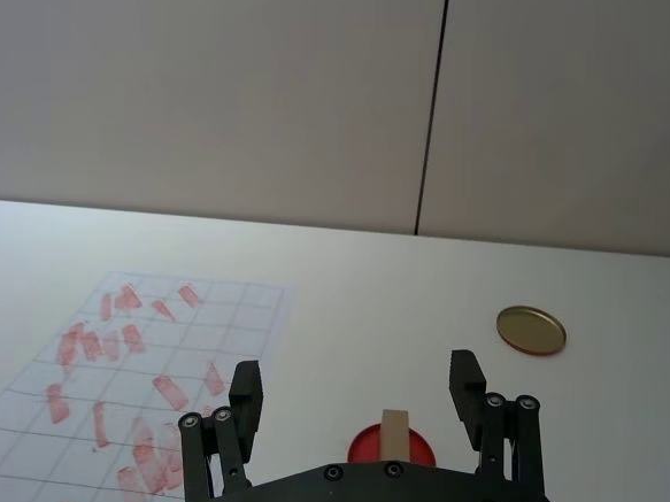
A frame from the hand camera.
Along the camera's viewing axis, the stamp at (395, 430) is thirty-one centimetres out.
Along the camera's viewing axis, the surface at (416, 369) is forty-one centimetres out.
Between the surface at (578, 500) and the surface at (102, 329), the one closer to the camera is the surface at (578, 500).
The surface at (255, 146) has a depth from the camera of fifty-five centimetres.
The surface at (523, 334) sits forty-four centimetres from the camera.
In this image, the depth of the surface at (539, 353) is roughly forty-two centimetres.
